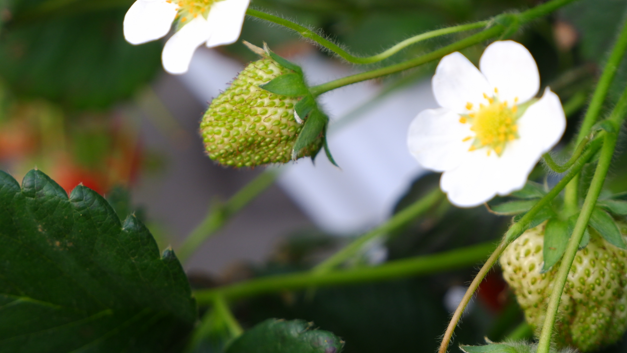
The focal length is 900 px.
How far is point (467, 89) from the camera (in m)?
0.150
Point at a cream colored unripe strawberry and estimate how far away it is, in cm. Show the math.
Position in the image: (257, 119)
Edges: (203, 140), (318, 111)
Apparent span = √((318 − 203)² + (140 − 111)²) = 119 px
Real span ≈ 2.0 cm
Depth = focal length × real span / apparent span = 900 × 2.0 / 119 = 15.1 cm
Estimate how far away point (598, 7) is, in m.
0.221
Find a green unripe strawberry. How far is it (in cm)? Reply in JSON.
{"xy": [583, 286], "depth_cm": 15.3}
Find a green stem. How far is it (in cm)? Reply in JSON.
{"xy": [603, 172], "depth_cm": 14.6}
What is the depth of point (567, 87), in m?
0.223
